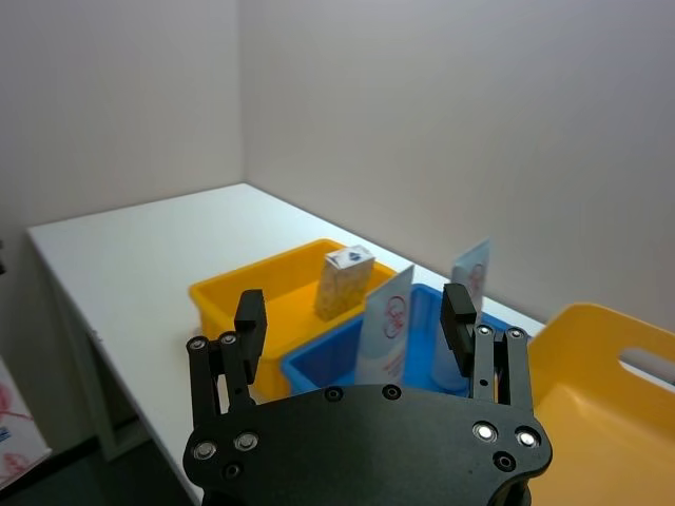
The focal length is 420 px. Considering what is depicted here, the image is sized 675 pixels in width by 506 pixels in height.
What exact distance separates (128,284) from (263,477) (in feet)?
2.029

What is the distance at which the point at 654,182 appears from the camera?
1.399 ft

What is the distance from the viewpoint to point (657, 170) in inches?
16.57

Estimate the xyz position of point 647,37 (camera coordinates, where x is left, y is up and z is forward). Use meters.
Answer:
(-0.305, 0.212, 0.407)

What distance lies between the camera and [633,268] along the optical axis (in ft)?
1.536

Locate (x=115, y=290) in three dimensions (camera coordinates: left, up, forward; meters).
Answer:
(0.336, -0.059, 0.619)

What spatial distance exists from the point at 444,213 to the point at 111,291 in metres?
0.519

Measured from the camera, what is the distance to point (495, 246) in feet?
1.961

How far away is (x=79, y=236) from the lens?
757 millimetres

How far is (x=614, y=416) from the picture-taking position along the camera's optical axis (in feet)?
1.424

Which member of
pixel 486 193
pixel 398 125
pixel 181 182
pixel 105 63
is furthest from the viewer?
pixel 181 182

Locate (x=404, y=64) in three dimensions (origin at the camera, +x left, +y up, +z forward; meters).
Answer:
(-0.097, 0.277, 0.614)

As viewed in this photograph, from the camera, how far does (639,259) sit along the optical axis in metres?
0.460

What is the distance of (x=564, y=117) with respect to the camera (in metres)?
0.473

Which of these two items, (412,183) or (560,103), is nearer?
(560,103)

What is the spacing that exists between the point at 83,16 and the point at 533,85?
2.431ft

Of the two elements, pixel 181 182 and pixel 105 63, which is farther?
pixel 181 182

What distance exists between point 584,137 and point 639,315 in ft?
0.712

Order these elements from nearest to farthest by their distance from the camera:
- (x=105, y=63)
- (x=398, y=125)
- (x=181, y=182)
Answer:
(x=398, y=125) < (x=105, y=63) < (x=181, y=182)

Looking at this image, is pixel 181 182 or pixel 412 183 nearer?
pixel 412 183

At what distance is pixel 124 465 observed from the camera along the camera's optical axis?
1017 mm

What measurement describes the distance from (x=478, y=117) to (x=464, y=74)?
60mm

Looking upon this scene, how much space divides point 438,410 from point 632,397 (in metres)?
0.429
